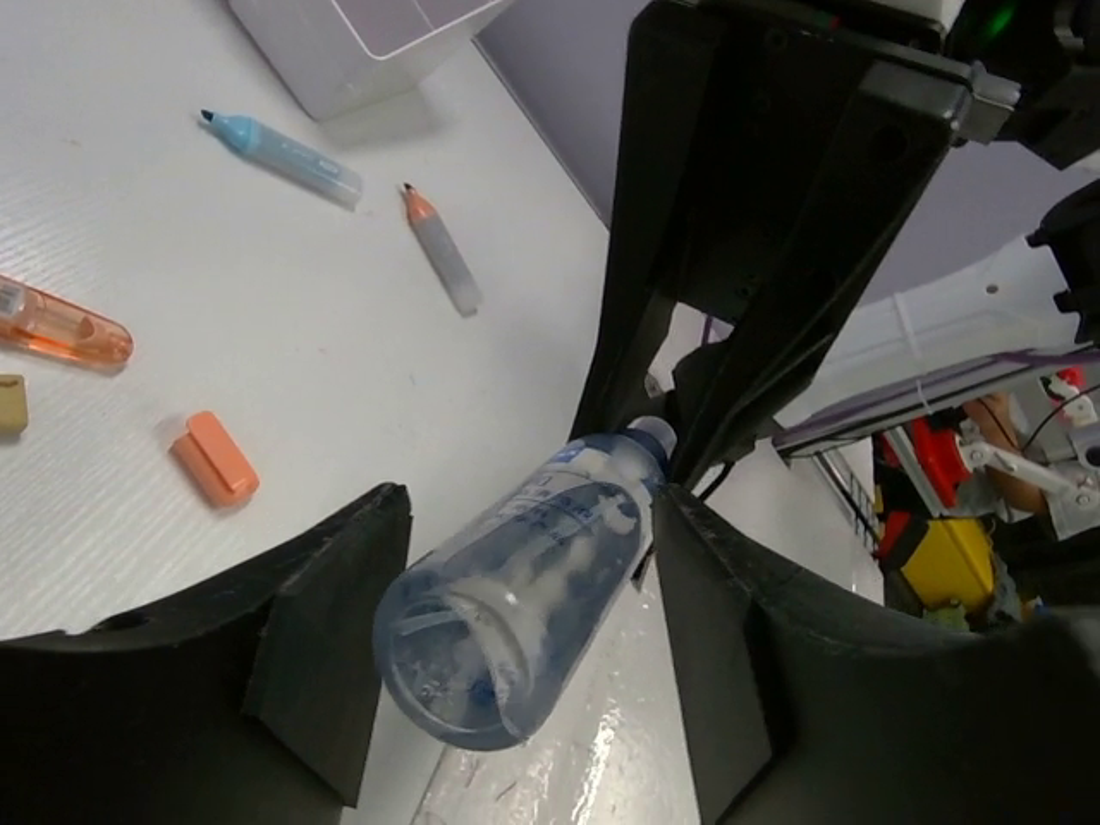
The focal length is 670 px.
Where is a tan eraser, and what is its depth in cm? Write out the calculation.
Pixel: (12, 394)
Opposite edges: (14, 375), (14, 433)
Span in pixels = 433 − 375 = 58 px
Physical span ≈ 2.3 cm
Depth = focal length × physical span ÷ span in pixels = 670 × 2.3 ÷ 58 = 26.6 cm
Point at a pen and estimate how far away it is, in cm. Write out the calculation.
Pixel: (425, 222)
Opposite edges: (405, 184), (475, 312)
Span in pixels = √((475 − 405)² + (312 − 184)²) = 146 px
Physical span ≈ 10.6 cm
Depth = focal length × physical span ÷ span in pixels = 670 × 10.6 ÷ 146 = 48.6 cm
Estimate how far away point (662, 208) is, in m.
0.16
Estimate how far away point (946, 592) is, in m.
2.75
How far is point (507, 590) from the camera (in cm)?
9.6
